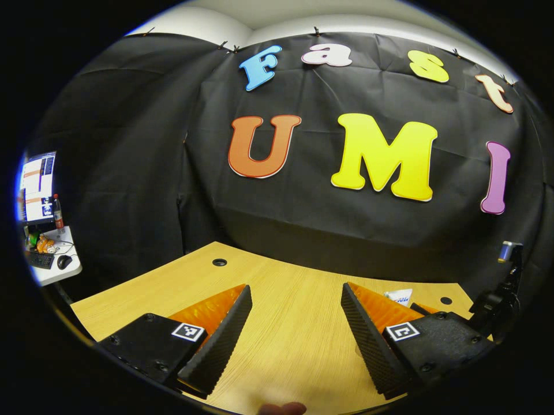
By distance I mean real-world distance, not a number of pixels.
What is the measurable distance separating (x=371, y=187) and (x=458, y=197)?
13.61 inches

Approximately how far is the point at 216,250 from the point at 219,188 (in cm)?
29.2

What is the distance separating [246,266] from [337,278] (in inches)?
12.61

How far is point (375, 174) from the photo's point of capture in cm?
53.1

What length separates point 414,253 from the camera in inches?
19.60

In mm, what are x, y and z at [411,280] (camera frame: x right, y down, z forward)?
(494, 314, 508)

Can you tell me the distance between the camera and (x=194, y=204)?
78.6 centimetres

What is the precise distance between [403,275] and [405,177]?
40.6 centimetres

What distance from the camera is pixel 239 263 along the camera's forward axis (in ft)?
2.04

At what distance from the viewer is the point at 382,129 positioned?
0.50 meters

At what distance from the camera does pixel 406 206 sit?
0.50 metres

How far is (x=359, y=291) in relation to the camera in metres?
0.12

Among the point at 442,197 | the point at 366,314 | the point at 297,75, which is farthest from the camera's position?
the point at 297,75

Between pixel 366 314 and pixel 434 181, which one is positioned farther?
pixel 434 181

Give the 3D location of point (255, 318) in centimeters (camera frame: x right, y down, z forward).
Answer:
(-6.0, 29.1, 35.7)

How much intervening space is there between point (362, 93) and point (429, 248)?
0.70 m

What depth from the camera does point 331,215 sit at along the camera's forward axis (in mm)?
599

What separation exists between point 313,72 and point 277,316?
3.226 ft

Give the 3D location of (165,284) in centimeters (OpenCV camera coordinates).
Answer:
(-32.6, 24.1, 41.6)

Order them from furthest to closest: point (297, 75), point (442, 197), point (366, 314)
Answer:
point (297, 75) → point (442, 197) → point (366, 314)

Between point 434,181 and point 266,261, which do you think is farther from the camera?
point 266,261

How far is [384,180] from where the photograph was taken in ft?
1.71

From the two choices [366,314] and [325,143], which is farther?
[325,143]
